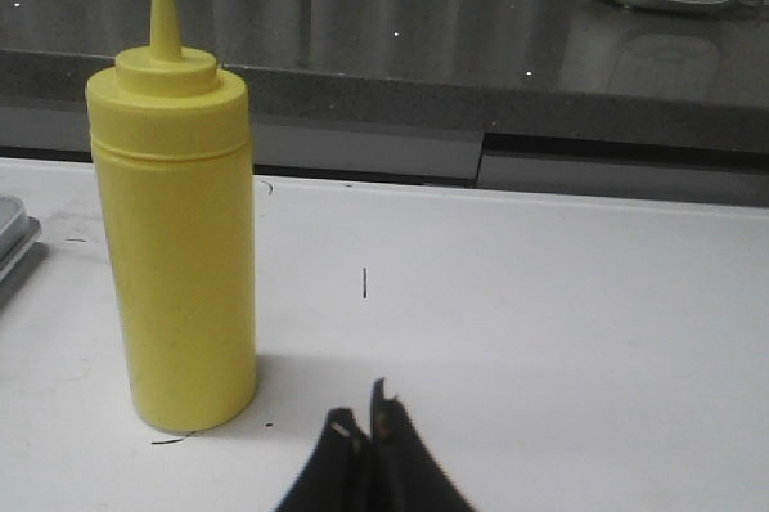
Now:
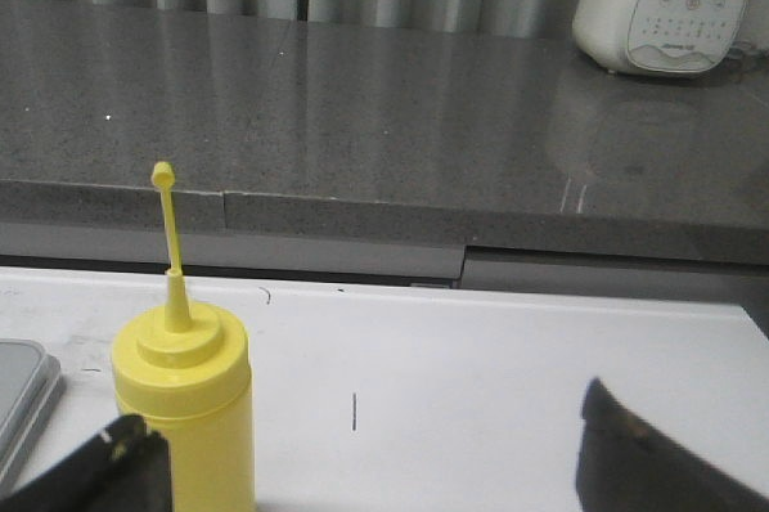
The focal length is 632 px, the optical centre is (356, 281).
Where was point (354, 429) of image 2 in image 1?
[365, 297]
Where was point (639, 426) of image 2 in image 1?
on the gripper
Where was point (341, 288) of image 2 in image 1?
[349, 184]
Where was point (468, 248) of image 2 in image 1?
[486, 139]
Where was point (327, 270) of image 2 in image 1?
[333, 165]
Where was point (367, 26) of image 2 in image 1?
out of view
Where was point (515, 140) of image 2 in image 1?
[533, 45]
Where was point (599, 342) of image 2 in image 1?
[629, 234]
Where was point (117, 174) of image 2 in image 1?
[109, 49]
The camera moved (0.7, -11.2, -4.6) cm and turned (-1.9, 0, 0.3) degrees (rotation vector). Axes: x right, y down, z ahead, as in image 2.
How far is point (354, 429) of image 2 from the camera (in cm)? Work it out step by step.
In image 1: (365, 297)
Lens distortion: small
Without the rotation = (365, 297) rotated by (1.9, 0, -0.3) degrees = (365, 276)
Shift in y = 276 - 429 = -153 px
Pixels from centre = 276 - 281 = -5 px
Depth = (focal length · move down - pixels from centre · move ahead) / shift = (632 · (-11.2) - (-5) · (-4.6)) / (-153) = (-7078.4 - 23) / (-153) = -7101.4 / (-153) = 46.4 cm
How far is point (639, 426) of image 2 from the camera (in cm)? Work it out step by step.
In image 1: it moves with the camera, so can't triangulate
Estimated depth ≈ 9.3 cm
